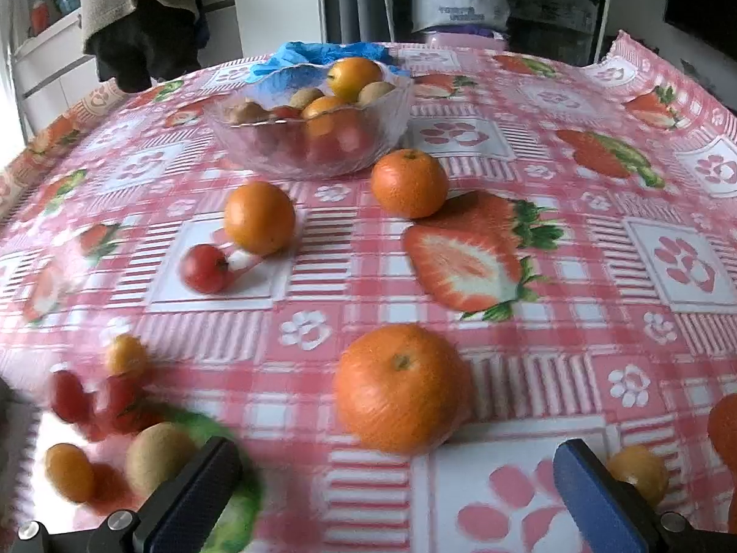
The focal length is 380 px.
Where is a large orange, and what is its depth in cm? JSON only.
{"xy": [400, 388], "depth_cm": 9.6}
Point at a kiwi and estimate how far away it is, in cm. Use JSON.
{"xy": [158, 457], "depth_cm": 9.8}
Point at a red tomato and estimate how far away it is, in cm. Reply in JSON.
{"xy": [204, 267], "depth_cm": 14.5}
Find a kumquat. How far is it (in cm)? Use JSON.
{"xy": [639, 472], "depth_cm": 8.9}
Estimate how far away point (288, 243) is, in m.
0.17
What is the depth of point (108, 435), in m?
0.12
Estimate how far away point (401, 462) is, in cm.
11.5
